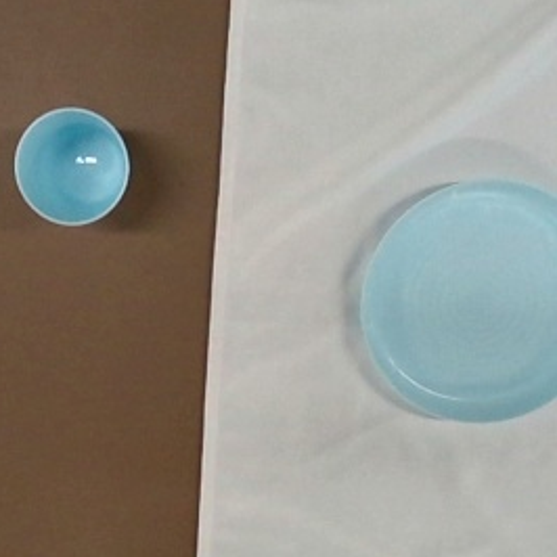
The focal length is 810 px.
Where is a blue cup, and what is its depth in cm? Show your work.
Location: (70, 166)
Edge pixels: (72, 107), (72, 225)
Span in the image = 225 - 107 = 118 px
True span: about 8.4 cm
Distance = focal length * true span / span in the image = 810 * 8.4 / 118 = 57.7 cm
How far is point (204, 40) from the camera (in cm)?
59.7
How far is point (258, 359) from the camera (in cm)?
63.4
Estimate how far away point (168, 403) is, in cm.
64.5
